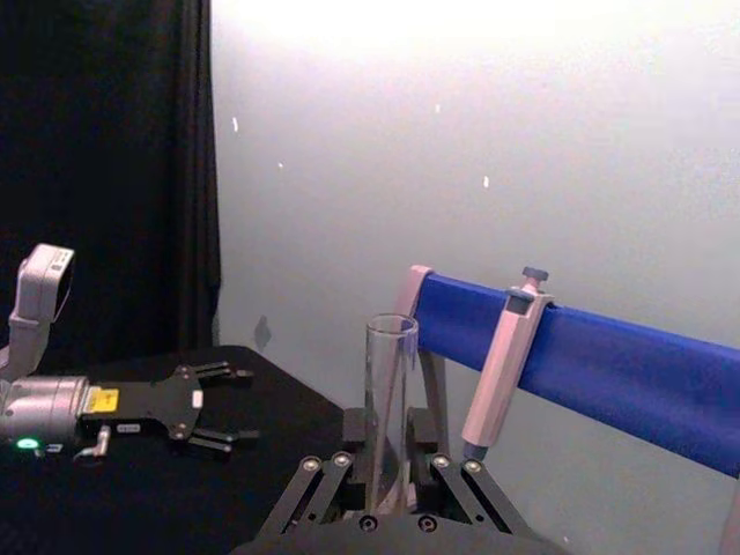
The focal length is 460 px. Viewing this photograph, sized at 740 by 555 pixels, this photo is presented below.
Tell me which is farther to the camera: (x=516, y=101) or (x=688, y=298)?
(x=516, y=101)

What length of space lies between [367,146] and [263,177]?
29.7 cm

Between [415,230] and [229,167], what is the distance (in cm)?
54.2

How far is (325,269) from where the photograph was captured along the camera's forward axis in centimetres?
73.8

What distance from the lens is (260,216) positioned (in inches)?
34.70

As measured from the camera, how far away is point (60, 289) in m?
0.317

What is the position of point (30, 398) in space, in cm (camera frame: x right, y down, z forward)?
(-27.4, 9.8, 36.7)

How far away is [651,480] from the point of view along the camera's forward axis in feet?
1.280

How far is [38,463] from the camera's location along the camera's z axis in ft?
1.694

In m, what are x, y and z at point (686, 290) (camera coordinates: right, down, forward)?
(0.256, 0.010, 0.362)

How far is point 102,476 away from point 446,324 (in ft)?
1.370

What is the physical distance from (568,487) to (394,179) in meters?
0.406

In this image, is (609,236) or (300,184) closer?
(609,236)

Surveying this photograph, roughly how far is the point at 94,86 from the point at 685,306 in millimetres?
975

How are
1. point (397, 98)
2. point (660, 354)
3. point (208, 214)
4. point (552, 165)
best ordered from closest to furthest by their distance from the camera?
point (660, 354) < point (552, 165) < point (397, 98) < point (208, 214)

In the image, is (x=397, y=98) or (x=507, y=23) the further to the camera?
(x=397, y=98)

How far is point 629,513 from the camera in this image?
0.406 metres

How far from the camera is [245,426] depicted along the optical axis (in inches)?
25.32

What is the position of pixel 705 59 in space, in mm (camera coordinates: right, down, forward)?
(256, -165, 341)

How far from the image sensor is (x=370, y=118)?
2.056 ft

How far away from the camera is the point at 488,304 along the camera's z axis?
1.241ft

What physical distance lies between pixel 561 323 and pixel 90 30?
0.941 meters

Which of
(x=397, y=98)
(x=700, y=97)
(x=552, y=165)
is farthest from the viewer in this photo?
(x=397, y=98)
